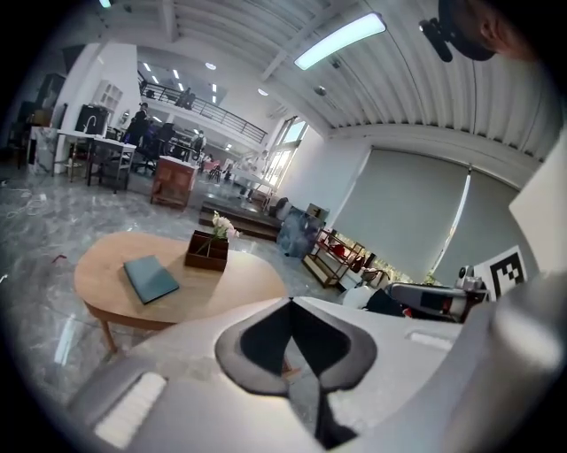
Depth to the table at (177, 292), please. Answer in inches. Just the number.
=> 15.0
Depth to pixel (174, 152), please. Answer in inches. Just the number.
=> 94.3
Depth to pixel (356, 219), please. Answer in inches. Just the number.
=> 80.8
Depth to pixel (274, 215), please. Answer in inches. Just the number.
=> 131.1
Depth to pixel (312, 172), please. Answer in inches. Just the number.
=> 114.8
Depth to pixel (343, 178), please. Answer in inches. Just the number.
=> 89.6
